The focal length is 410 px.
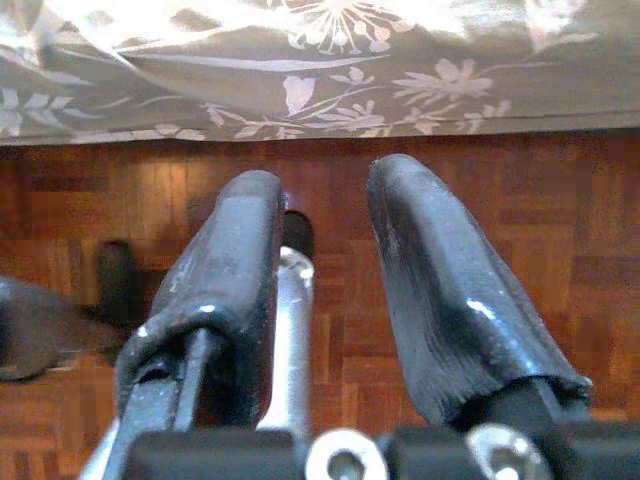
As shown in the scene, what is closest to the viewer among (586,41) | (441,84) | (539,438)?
(539,438)

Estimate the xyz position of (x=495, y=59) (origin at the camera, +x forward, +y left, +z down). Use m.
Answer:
(0.284, -0.129, -0.127)

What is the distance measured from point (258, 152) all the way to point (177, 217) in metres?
0.180

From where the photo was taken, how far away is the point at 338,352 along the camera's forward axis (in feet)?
2.376

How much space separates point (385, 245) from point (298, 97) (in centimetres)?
28.7

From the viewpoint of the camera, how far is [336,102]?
14.02 inches

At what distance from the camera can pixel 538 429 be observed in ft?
0.204

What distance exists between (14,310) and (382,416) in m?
0.613

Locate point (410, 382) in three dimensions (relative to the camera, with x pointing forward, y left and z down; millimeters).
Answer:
(74, -17, 27)

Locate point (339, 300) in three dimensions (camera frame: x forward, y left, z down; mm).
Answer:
(703, -40, 113)

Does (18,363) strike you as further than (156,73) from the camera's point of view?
Yes

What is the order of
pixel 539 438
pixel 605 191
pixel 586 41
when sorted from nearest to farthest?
pixel 539 438
pixel 586 41
pixel 605 191

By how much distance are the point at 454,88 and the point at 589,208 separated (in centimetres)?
49.5

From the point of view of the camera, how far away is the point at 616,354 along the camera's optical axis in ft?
2.363

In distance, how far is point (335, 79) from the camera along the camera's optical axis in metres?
0.313

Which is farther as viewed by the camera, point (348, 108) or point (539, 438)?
point (348, 108)

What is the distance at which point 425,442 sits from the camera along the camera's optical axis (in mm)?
54

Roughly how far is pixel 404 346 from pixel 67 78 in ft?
1.064

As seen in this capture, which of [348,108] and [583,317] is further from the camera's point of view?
[583,317]

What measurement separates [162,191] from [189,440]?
681mm

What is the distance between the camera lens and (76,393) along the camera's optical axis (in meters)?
0.749

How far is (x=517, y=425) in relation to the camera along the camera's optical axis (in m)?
0.064

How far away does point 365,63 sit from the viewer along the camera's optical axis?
292mm
